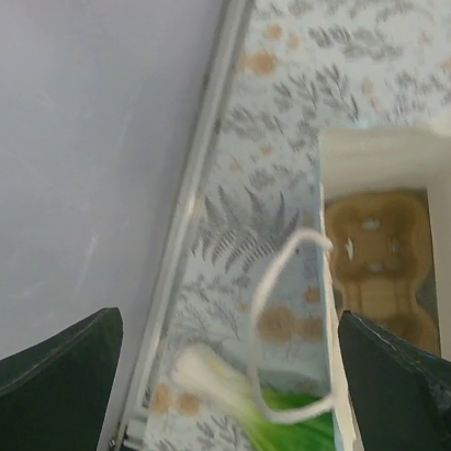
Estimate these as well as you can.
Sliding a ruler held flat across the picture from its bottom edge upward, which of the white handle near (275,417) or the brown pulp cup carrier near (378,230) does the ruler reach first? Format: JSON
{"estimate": "the white handle"}

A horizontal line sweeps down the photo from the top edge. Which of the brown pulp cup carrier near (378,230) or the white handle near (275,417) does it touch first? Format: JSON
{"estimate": "the brown pulp cup carrier"}

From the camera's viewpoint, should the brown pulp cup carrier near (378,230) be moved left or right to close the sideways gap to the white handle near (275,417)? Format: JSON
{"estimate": "left"}

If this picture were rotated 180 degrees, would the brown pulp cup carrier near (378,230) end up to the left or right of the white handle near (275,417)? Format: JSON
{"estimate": "left"}

